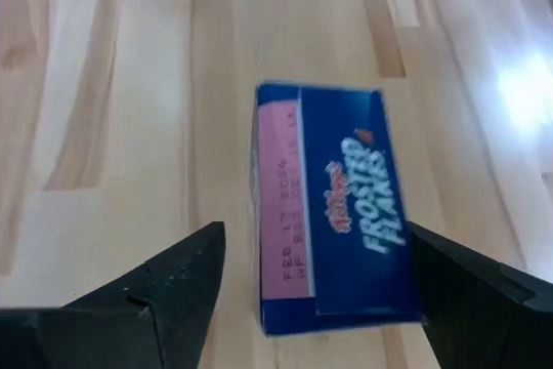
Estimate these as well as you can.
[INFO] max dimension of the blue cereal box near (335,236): 6.6 cm
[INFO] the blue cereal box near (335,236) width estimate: 3.9 cm
